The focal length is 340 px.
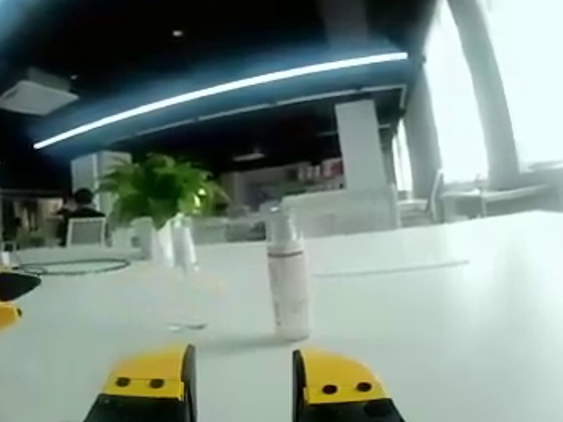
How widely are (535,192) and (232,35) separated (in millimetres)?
2875

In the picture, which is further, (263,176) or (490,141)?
(263,176)

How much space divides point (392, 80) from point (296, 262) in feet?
15.419

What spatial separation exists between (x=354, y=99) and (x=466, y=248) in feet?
14.991

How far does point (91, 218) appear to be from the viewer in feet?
9.752

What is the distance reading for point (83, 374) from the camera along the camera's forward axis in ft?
0.727

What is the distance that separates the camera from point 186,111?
4.287 meters

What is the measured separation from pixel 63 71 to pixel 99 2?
114.6cm

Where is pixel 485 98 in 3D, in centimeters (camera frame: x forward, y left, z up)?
(212.1, -154.8, 81.0)

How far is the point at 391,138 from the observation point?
518.3 centimetres

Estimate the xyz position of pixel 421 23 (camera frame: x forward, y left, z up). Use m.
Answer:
(3.029, -1.547, 1.976)

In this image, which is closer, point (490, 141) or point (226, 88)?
point (490, 141)

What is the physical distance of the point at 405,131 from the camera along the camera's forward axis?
5001 mm

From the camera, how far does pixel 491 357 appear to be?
0.195 meters

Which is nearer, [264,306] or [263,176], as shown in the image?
[264,306]

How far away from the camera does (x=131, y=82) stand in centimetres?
340.6

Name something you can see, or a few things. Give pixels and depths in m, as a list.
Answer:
- plain white glossy table [528, 323]: 0.225 m
- slim upright pump bottle [288, 270]: 0.296 m
- leafy green potted plant [159, 189]: 0.890 m

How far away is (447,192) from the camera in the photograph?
2393 mm
